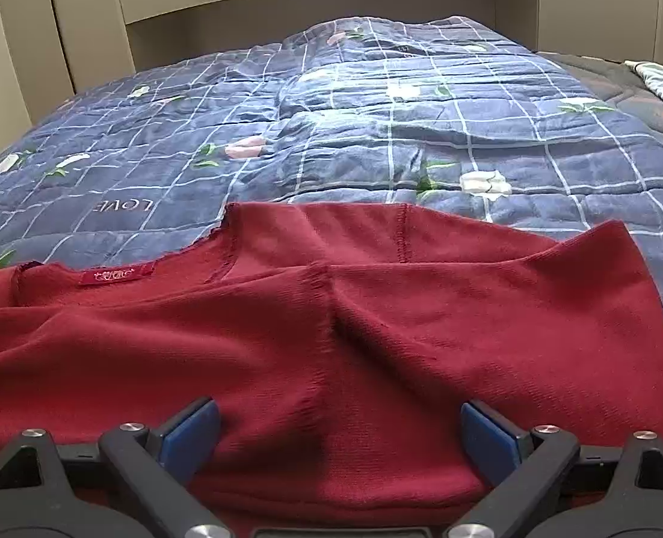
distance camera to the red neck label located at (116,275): 283 mm
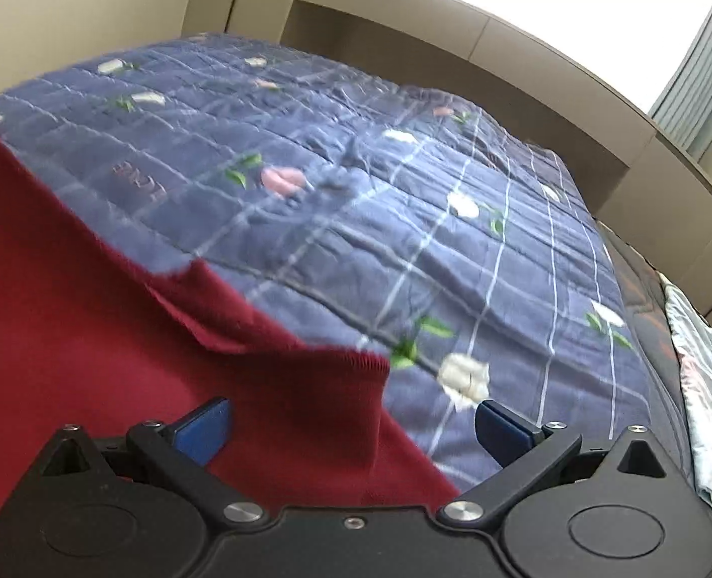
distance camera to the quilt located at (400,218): 332 mm
